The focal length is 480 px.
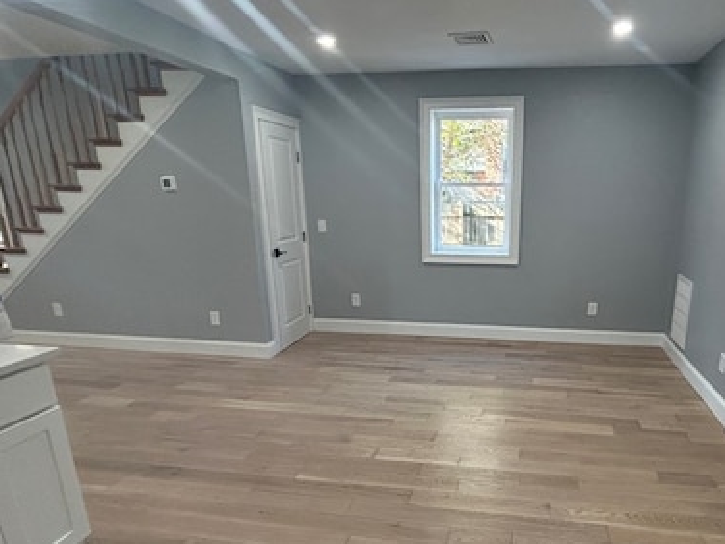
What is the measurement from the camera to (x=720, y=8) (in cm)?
267

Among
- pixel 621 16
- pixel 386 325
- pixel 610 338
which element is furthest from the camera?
pixel 386 325

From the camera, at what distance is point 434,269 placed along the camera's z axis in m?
4.81

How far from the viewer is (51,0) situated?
2.85 metres

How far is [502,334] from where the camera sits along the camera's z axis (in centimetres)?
464

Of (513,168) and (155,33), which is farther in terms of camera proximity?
(513,168)

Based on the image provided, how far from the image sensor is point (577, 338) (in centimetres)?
437

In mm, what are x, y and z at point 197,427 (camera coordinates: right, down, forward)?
(-1000, 1008, 3188)

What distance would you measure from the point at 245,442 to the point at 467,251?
2823mm

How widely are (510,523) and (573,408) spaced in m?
1.34

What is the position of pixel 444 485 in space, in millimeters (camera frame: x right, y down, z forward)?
(421, 1086, 2265)

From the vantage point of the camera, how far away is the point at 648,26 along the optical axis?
3.04 metres

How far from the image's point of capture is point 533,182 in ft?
14.4

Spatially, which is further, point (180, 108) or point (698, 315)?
point (180, 108)

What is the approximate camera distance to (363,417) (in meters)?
3.12

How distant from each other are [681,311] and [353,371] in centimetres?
286

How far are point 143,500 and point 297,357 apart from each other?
2.12 m

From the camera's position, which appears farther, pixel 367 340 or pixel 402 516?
pixel 367 340

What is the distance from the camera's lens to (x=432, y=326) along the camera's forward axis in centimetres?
491

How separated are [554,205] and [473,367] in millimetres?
1739

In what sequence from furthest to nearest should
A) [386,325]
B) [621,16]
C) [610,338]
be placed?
[386,325] > [610,338] > [621,16]

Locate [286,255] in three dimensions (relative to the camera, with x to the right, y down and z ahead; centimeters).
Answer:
(-65, -11, 485)

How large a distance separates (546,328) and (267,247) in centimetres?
274
